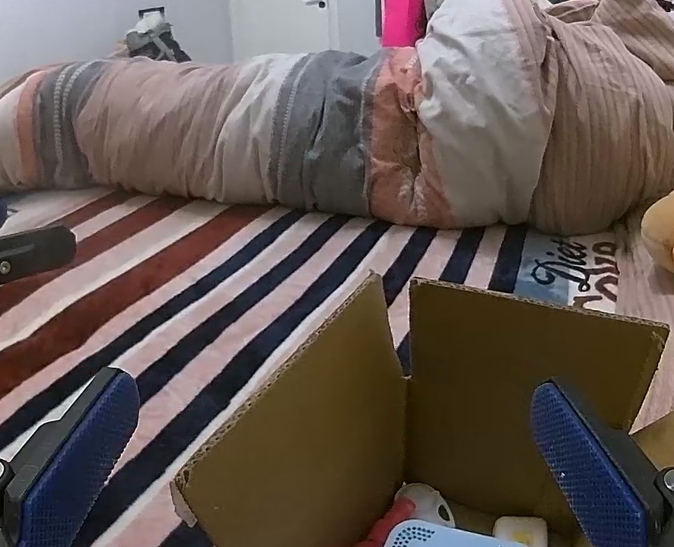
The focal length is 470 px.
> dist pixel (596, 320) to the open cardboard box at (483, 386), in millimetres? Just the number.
72
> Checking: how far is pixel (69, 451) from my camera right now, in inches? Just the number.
3.1
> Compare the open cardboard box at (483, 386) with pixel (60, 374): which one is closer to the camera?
open cardboard box at (483, 386)
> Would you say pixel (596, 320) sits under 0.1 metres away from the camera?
Nope
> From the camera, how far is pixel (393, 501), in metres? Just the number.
0.284
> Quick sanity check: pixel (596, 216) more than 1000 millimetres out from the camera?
Nope
